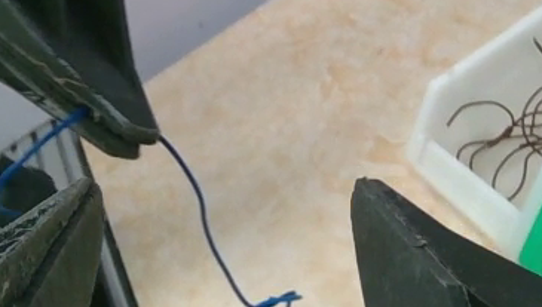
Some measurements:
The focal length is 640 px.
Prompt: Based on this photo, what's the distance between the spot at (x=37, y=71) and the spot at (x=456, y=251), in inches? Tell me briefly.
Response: Roughly 5.0 inches.

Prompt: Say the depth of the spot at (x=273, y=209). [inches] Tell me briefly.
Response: Approximately 21.9 inches.

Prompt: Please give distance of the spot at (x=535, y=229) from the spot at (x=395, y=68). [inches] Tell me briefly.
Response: roughly 10.3 inches

